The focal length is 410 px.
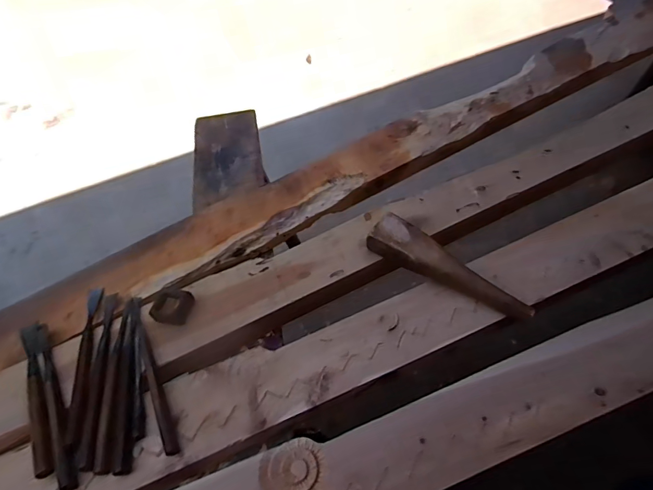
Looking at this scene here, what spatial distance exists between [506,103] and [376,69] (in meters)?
1.396

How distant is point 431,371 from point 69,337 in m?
0.897

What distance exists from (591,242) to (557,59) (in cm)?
55.7

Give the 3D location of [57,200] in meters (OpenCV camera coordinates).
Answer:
(-0.989, -0.163, 1.632)

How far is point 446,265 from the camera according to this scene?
0.634 metres

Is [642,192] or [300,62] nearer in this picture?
[642,192]

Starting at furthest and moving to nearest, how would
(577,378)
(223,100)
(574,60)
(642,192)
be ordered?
(223,100), (574,60), (642,192), (577,378)

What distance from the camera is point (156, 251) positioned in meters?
0.765

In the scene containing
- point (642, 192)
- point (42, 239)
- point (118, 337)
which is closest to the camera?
point (118, 337)

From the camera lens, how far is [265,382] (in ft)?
1.967

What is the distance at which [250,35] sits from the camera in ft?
8.498

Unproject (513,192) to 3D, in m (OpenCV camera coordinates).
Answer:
(0.357, -0.100, 0.754)

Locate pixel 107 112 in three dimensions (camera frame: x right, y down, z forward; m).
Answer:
(-1.073, -0.654, 2.154)

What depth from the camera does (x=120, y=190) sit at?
5.545ft

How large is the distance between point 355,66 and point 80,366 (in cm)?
195.6

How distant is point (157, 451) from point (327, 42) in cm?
231.5

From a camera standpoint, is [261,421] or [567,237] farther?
[567,237]

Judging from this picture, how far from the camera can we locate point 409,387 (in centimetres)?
118.2

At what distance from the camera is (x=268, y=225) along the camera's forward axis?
77.9 centimetres

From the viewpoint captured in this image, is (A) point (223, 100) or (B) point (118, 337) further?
(A) point (223, 100)

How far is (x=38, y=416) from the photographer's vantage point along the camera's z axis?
587 mm

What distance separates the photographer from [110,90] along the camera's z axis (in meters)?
2.267

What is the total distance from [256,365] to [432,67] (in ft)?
6.370
